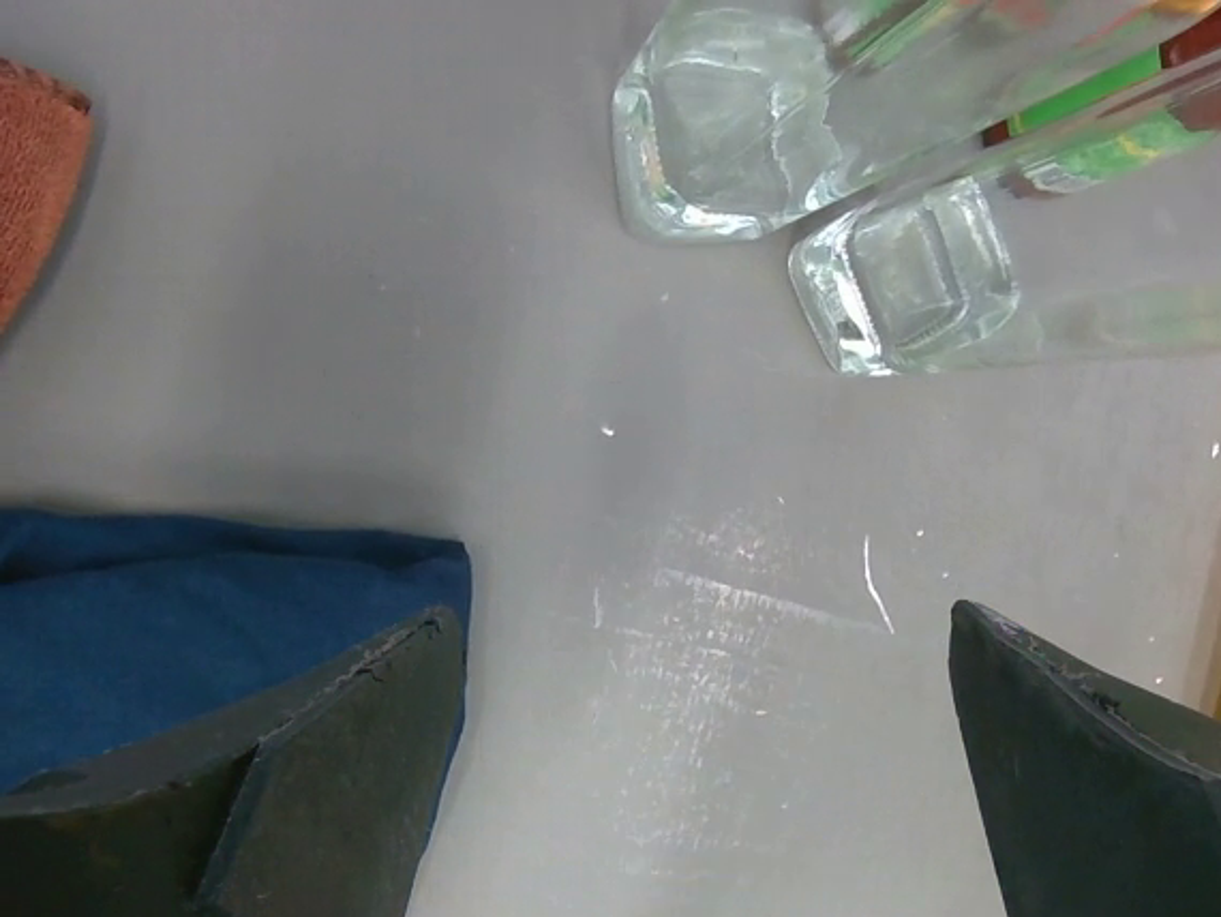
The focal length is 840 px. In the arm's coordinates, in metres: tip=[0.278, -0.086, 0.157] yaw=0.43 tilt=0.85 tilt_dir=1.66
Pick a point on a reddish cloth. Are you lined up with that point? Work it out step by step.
Reddish cloth: pixel (33, 148)
Going straight down, the gripper lands at: (557, 541)
Offset right in the image ~ -0.134 m
Offset up in the image ~ 0.108 m
Image right, in the arm's axes = (cos(yaw), sin(yaw)) = (cos(0.43), sin(0.43)) = (0.909, 0.417)
Image up, in the arm's axes = (-sin(yaw), cos(yaw)) = (-0.417, 0.909)
Move = offset right * image right + offset up * image up = -0.134 * (0.909, 0.417) + 0.108 * (-0.417, 0.909) = (-0.167, 0.042) m
Target = tip + move = (0.278, -0.086) + (-0.167, 0.042) = (0.111, -0.044) m
Distance to move = sqrt((-0.167)**2 + 0.042**2) = 0.172 m
Lined up (within 0.02 m)? 0.172 >= 0.02, so no
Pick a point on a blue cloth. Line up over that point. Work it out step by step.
Blue cloth: pixel (193, 622)
Going straight down, the gripper lands at: (557, 541)
Offset right in the image ~ -0.104 m
Offset up in the image ~ -0.014 m
Image right, in the arm's axes = (cos(yaw), sin(yaw)) = (cos(0.43), sin(0.43)) = (0.909, 0.417)
Image up, in the arm's axes = (-sin(yaw), cos(yaw)) = (-0.417, 0.909)
Move = offset right * image right + offset up * image up = -0.104 * (0.909, 0.417) + (-0.014) * (-0.417, 0.909) = (-0.089, -0.056) m
Target = tip + move = (0.278, -0.086) + (-0.089, -0.056) = (0.189, -0.142) m
Distance to move = sqrt((-0.089)**2 + (-0.056)**2) = 0.105 m
Lined up to begin with (within 0.02 m)? 0.105 >= 0.02, so no
